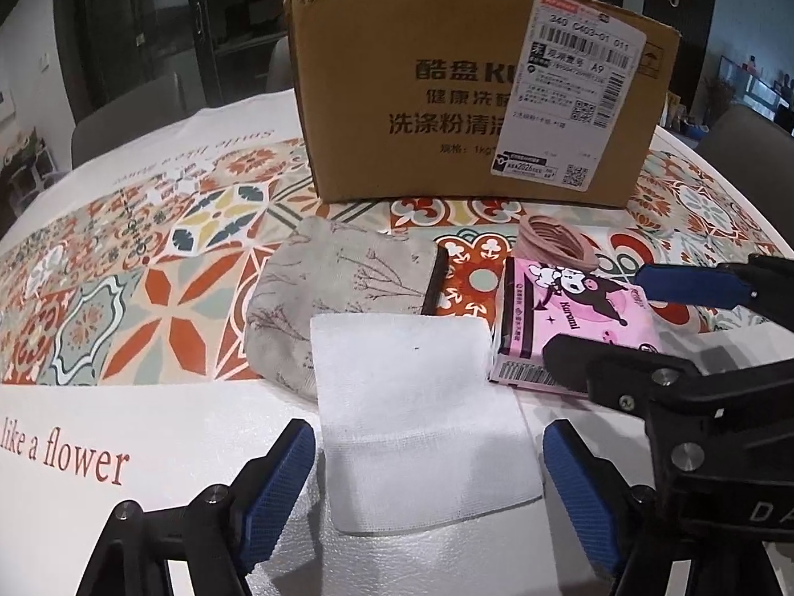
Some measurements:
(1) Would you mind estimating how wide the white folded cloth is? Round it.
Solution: 3 inches.
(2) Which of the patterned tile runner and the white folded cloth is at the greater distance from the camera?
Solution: The patterned tile runner.
